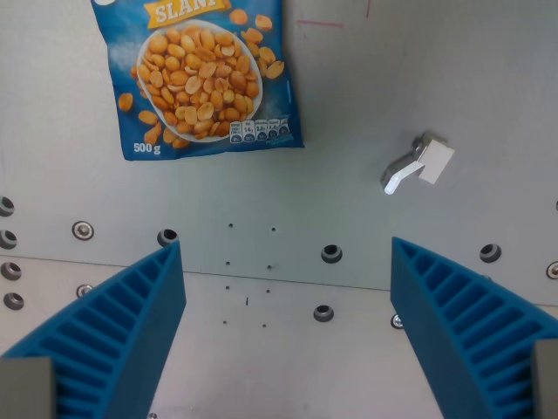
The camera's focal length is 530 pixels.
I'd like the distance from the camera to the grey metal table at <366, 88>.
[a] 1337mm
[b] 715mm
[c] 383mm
c
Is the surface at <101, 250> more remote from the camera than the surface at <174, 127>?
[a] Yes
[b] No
a
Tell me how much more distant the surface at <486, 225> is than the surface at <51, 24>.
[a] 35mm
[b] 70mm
b
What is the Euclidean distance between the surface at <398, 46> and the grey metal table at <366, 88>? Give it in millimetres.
35mm
